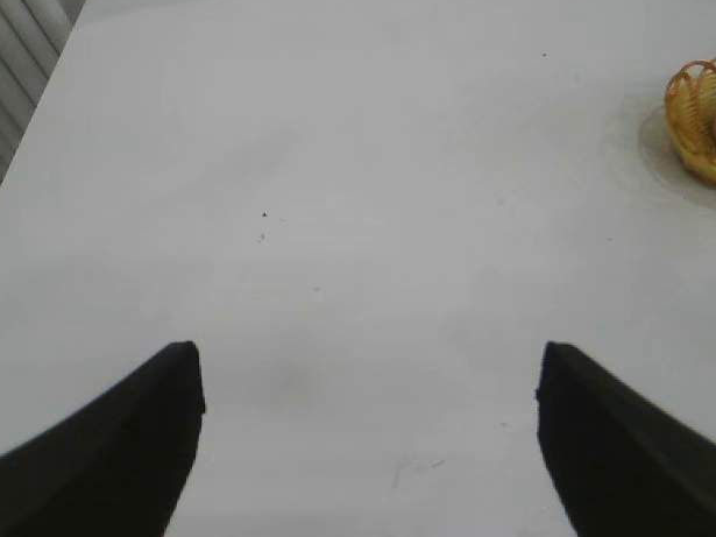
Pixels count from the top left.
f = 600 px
Between the basket at pixel <694, 119> and the ribbed white panel at pixel <19, 55>, which is further from where the shot was taken? ribbed white panel
what depth is the point at <595, 185> at
[cm] Just the number. 44.1
Does the point at <247, 258> lie beyond 60 cm of the camera? no
Estimate depth: the point at <106, 443>. [cm] Just the number. 8.3
Give the range difference of the point at <90, 39> relative to the point at <196, 155>. [cm] Just the number. 8.6
what's the real distance the basket at pixel <694, 119> to the ribbed white panel at pixel <19, 55>
[cm] Just the number. 64.9
Checking: how far is the point at <412, 196> from the point at <90, 39>, in cm? Just the number. 34.3
Can you estimate how far the point at <196, 155> is from the point at <106, 443>, in cm? Just the number. 40.9
